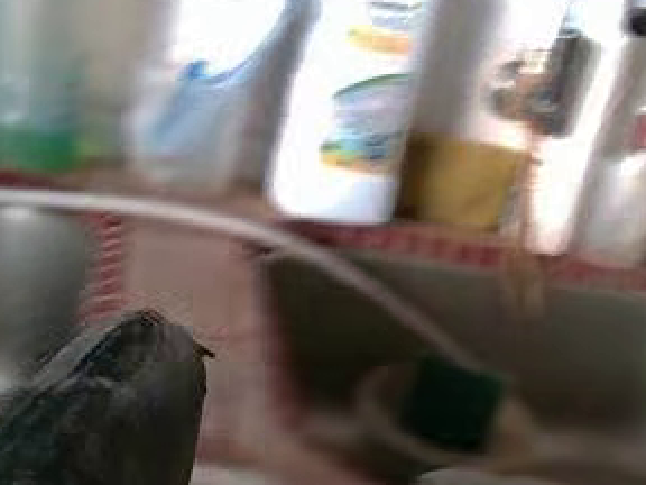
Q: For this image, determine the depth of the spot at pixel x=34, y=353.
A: 59.3 cm
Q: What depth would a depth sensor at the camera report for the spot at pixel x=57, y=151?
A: 61.5 cm
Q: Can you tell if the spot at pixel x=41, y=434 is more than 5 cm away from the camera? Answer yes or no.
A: yes
